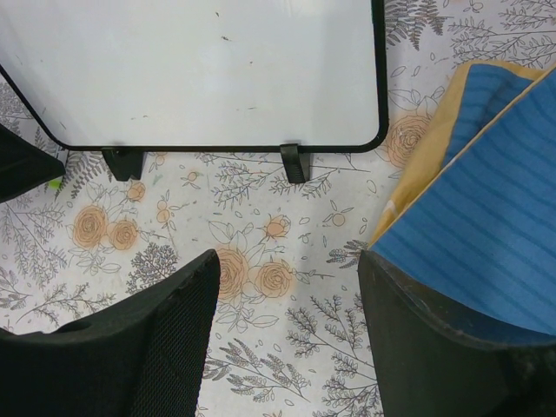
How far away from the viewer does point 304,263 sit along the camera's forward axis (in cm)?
27.3

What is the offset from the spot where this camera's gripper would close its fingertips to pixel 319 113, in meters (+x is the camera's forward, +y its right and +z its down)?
(0.088, 0.021, -0.080)

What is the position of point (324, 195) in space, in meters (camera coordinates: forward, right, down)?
(0.278, 0.035, -0.009)

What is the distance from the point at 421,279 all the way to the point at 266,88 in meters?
0.152

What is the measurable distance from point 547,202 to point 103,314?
0.231m

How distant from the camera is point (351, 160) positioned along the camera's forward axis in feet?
0.909

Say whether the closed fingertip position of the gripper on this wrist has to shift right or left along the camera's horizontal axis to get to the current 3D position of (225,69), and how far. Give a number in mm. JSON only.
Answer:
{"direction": "left", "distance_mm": 38}

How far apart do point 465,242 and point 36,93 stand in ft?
1.115

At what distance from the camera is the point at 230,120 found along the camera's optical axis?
0.867 feet

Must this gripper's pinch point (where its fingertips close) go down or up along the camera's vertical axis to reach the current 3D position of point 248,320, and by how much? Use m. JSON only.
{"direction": "down", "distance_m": 0.063}

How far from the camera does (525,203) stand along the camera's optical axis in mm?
211

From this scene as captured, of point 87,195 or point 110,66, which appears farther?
point 87,195

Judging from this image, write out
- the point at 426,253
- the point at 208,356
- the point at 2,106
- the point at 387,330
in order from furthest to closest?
the point at 2,106, the point at 208,356, the point at 426,253, the point at 387,330

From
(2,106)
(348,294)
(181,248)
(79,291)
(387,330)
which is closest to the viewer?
(387,330)

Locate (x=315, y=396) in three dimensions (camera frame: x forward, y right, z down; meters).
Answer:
(0.250, 0.026, 0.127)

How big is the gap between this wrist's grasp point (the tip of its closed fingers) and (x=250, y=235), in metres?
0.145

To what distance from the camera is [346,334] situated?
0.252 meters

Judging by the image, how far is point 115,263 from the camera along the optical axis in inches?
13.01

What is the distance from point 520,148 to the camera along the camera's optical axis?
0.723 ft

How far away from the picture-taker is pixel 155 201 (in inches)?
13.01

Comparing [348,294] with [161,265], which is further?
[161,265]

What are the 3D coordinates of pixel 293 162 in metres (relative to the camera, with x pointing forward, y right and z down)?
(0.259, 0.011, -0.032)

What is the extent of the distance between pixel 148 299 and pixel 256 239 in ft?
0.642

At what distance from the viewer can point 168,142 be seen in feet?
0.984

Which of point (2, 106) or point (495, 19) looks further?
point (2, 106)

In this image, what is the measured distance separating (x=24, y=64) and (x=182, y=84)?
5.31 inches

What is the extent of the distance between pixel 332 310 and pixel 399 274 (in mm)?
151
